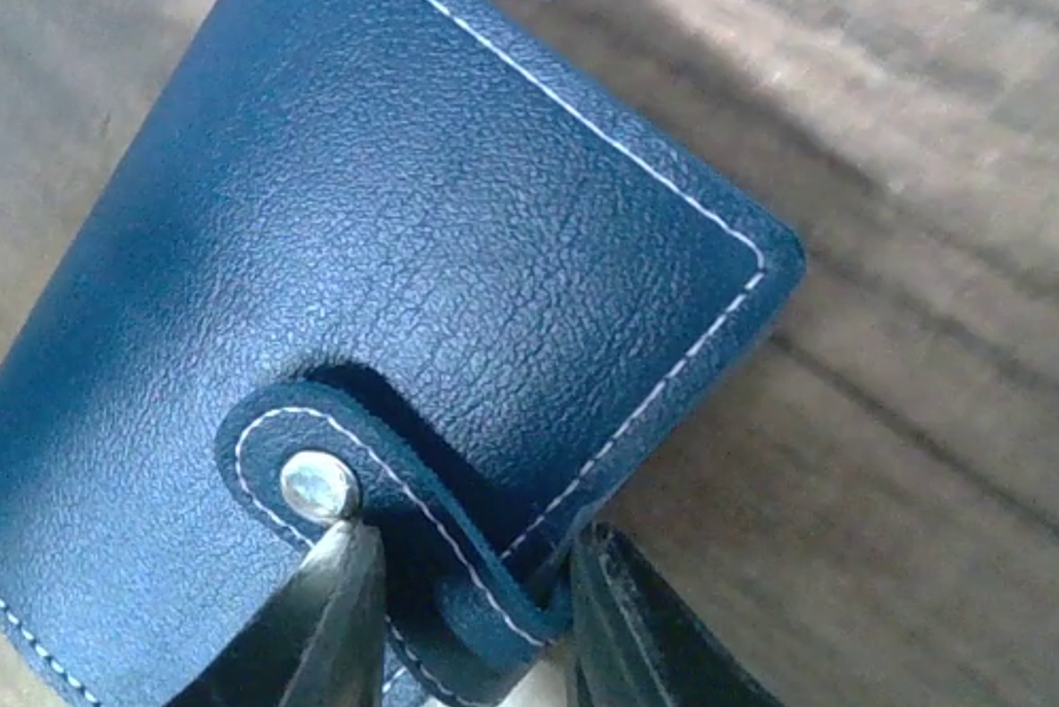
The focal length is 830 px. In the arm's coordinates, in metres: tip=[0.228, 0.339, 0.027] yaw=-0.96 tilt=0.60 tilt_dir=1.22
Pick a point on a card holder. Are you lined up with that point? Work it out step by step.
Card holder: pixel (385, 236)
Going straight down, the gripper lands at: (476, 572)
Offset right in the picture ≈ -0.007 m
Offset up in the picture ≈ 0.038 m
Picture right, in the arm's axes = (cos(yaw), sin(yaw)) = (cos(-0.96), sin(-0.96)) = (0.574, -0.819)
Picture up, in the arm's axes = (-sin(yaw), cos(yaw)) = (0.819, 0.574)
Move = offset right × picture right + offset up × picture up = -0.007 × (0.574, -0.819) + 0.038 × (0.819, 0.574) = (0.027, 0.028) m
Goal = tip + move = (0.228, 0.339) + (0.027, 0.028) = (0.255, 0.367) m
Length of the move = √(0.027² + 0.028²) = 0.039 m
Lined up (within 0.02 m)? 0.039 ≥ 0.02, so no
